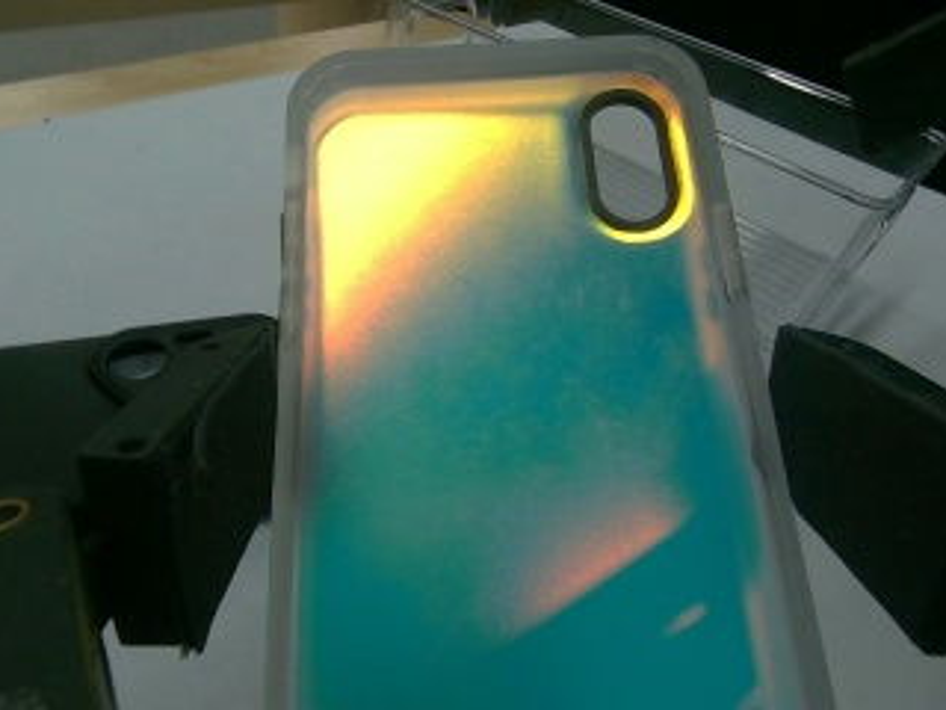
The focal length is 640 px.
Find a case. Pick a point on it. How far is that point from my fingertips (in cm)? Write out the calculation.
Where the fingertips would meet: pixel (512, 366), depth: about 11.2 cm
Case: pixel (524, 415), depth: about 8.5 cm
Ahead = object depth - fingertip depth = 8.5 - 11.2 = -2.7 cm
Right of the fingertips: about -0.1 cm
Down from the fingertips: about 0.6 cm
Straight-line distance = sqrt(ahead^2 + right^2 + down^2) = sqrt((-2.7)^2 + (-0.1)^2 + 0.6^2) = 2.8 cm
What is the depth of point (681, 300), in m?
0.088
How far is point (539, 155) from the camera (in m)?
0.097
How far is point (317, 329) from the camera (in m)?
0.089
